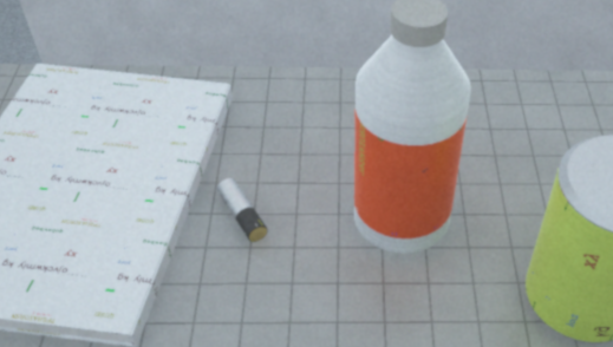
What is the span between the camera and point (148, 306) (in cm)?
47.2

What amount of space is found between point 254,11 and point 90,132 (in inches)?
18.84

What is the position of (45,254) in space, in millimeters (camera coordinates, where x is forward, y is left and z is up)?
(493, 162, -51)

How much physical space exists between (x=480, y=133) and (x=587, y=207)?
203 mm

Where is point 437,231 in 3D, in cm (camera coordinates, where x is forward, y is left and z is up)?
(49.4, -8.6, -3.8)

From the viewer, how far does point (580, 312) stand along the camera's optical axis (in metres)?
0.424

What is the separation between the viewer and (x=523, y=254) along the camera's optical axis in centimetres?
49.4

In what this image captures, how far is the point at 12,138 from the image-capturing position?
0.567m

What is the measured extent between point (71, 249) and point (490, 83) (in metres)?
0.344

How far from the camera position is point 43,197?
1.726 ft

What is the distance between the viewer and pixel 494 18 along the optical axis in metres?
0.989

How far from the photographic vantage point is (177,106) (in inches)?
23.04

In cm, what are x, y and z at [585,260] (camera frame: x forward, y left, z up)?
(39.5, -14.9, -4.6)

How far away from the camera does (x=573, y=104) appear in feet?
1.950

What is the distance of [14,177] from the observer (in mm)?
540
